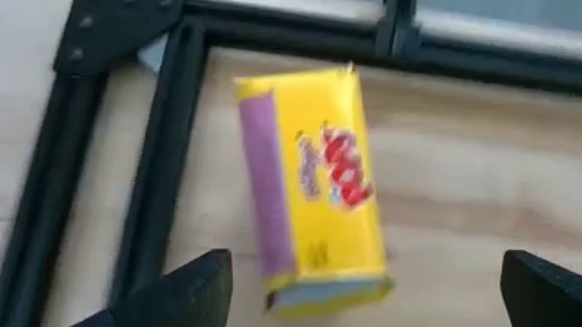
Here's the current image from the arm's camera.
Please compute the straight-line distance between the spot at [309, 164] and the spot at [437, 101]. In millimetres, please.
174 mm
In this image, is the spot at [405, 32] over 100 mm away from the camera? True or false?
true
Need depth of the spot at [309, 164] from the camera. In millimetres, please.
141 mm
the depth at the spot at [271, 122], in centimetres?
14.5 cm
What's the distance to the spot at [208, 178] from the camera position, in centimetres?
27.7 cm
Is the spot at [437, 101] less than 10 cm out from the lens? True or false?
false
